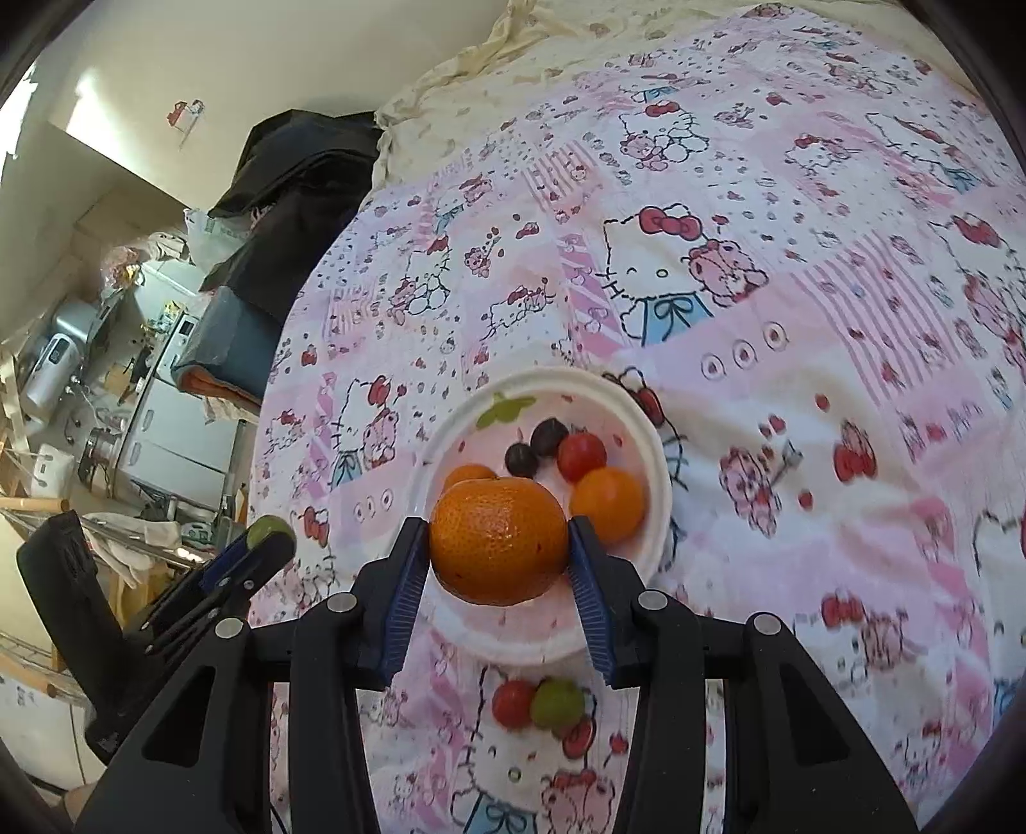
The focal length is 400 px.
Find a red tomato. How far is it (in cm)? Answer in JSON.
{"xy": [582, 453], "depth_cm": 23.7}
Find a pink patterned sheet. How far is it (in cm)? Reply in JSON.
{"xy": [764, 221], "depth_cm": 20.5}
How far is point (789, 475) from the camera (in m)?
0.165
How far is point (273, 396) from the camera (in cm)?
47.6
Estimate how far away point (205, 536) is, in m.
1.850
